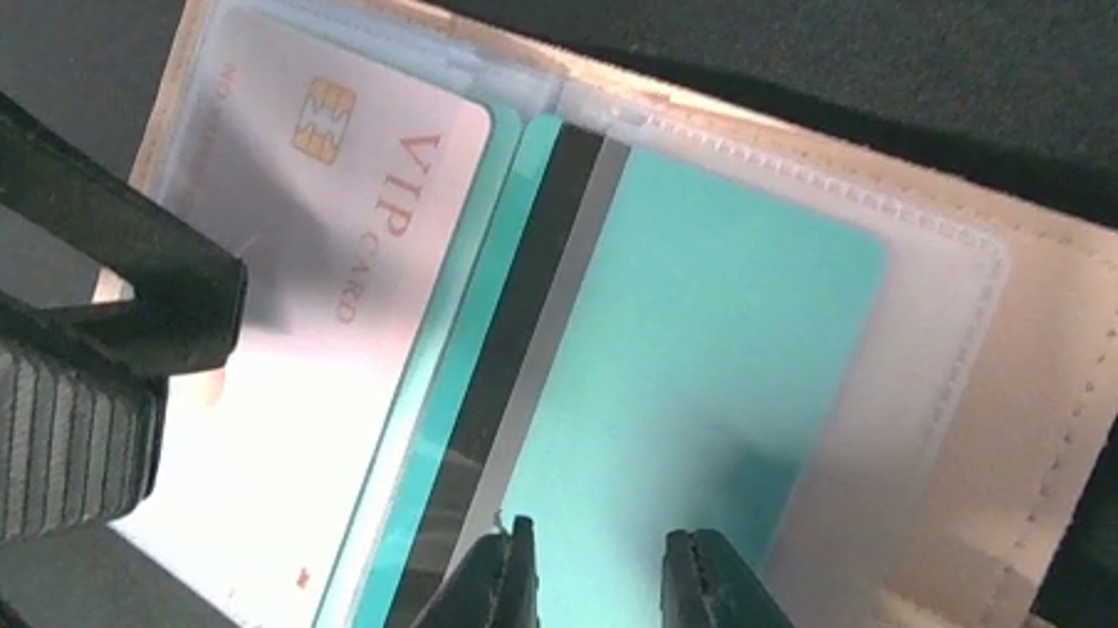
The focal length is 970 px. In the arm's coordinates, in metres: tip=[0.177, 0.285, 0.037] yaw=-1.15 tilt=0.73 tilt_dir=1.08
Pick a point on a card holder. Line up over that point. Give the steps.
Card holder: at (973, 391)
Spot straight below the gripper: (660, 555)
Offset right in the picture: about 0.034 m
Offset up in the picture: about 0.019 m
Picture right, in the arm's axes = (cos(yaw), sin(yaw)) = (cos(-1.15), sin(-1.15)) = (0.408, -0.913)
Picture up, in the arm's axes = (-sin(yaw), cos(yaw)) = (0.913, 0.408)
Move = offset right * picture right + offset up * picture up = 0.034 * (0.408, -0.913) + 0.019 * (0.913, 0.408) = (0.031, -0.023) m
New position = tip + move = (0.177, 0.285) + (0.031, -0.023) = (0.208, 0.262) m
Distance to move = sqrt(0.031^2 + (-0.023)^2) = 0.039 m
Lined up before the move (within 0.02 m)? 0.039 >= 0.02, so no
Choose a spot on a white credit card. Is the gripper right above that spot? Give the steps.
White credit card: at (325, 166)
Spot straight below the gripper: (660, 555)
Offset right in the picture: about -0.055 m
Offset up in the picture: about 0.050 m
Picture right, in the arm's axes = (cos(yaw), sin(yaw)) = (cos(-1.15), sin(-1.15)) = (0.408, -0.913)
Picture up, in the arm's axes = (-sin(yaw), cos(yaw)) = (0.913, 0.408)
Move = offset right * picture right + offset up * picture up = -0.055 * (0.408, -0.913) + 0.050 * (0.913, 0.408) = (0.023, 0.071) m
New position = tip + move = (0.177, 0.285) + (0.023, 0.071) = (0.200, 0.356) m
Distance to move = sqrt(0.023^2 + 0.071^2) = 0.075 m
Lined up (within 0.02 m)? 0.075 >= 0.02, so no
